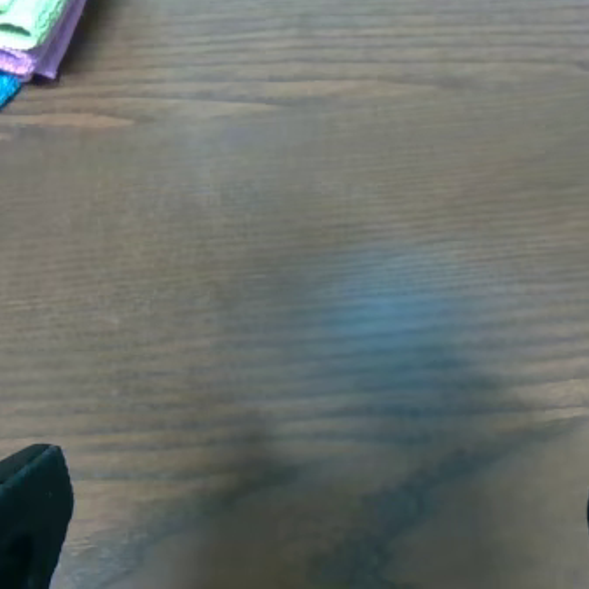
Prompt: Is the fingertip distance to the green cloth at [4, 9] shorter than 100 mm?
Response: No

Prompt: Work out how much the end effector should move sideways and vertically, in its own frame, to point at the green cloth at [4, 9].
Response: Left by 146 mm and up by 69 mm

